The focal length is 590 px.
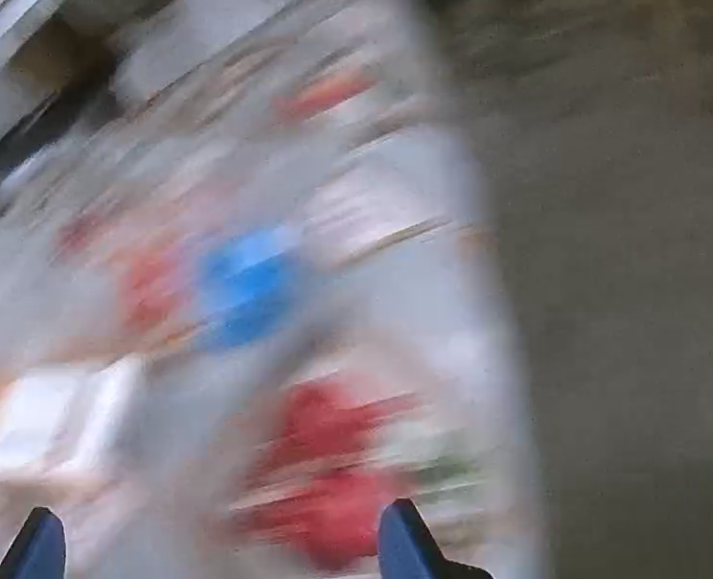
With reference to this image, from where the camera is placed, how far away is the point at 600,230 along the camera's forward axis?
0.818 meters

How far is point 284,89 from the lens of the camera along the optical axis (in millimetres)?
441

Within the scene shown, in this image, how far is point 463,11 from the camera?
4.795ft

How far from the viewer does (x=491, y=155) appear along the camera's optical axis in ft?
3.422

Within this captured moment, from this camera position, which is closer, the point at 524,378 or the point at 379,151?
the point at 379,151

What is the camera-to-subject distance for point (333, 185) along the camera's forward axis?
0.315 metres

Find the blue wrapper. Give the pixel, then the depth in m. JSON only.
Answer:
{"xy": [248, 289], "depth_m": 0.249}

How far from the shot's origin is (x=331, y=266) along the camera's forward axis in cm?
27.1

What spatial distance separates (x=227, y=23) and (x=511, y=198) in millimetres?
875

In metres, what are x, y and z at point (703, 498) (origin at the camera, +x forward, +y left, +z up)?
(0.523, -0.385, -0.198)

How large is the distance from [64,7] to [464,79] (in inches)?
58.98

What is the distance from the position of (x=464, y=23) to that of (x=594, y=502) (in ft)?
4.034

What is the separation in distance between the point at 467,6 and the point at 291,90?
1.265 m

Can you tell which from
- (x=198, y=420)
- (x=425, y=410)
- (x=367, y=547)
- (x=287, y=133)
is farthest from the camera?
(x=287, y=133)

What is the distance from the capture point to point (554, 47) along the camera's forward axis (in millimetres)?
1162

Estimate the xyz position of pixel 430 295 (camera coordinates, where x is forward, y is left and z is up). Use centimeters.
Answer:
(26.2, -3.3, -0.2)

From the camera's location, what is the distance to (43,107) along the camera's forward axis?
1332mm

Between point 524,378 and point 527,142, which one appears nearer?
point 524,378
